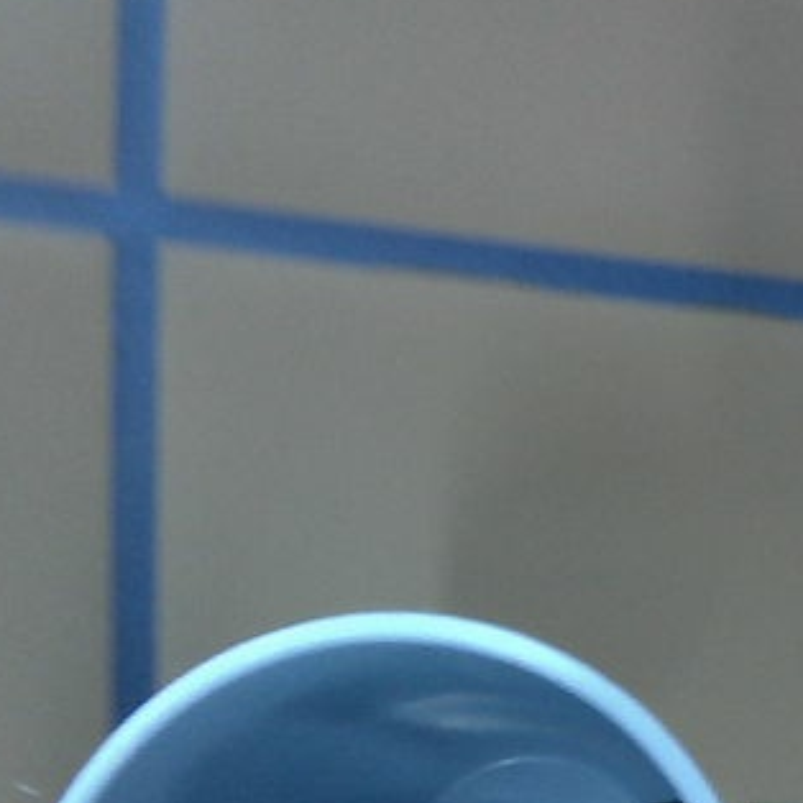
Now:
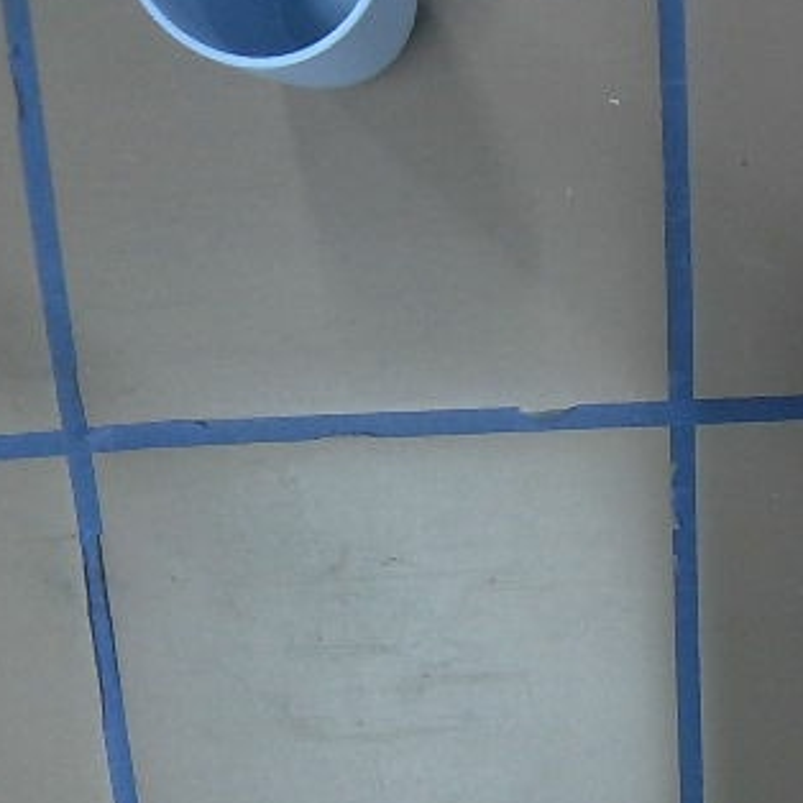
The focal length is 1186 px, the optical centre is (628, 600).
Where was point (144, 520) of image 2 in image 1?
out of view
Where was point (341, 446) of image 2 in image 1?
out of view
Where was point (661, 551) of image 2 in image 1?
out of view
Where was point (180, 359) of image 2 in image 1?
out of view
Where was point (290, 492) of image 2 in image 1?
out of view
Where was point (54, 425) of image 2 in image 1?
out of view
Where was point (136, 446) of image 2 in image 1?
out of view
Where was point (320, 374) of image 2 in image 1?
out of view
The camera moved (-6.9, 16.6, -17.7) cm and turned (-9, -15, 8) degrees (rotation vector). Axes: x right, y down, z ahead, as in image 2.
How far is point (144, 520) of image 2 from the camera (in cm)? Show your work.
Match in image 1: out of view, so can't triangulate
Depth by eye ≈ 48.7 cm
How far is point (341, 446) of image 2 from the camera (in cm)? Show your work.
Match in image 1: out of view, so can't triangulate
Depth by eye ≈ 48.1 cm
